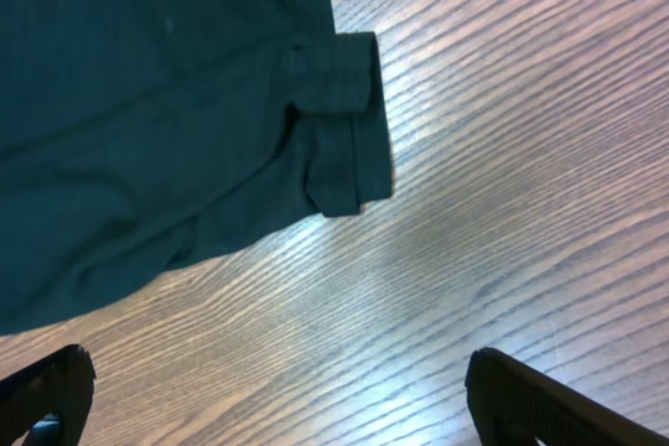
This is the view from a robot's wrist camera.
Prompt: I want to know the distance between the gripper fingertips and the black fabric at 122,134.
A: 507 mm
B: 244 mm
Response: B: 244 mm

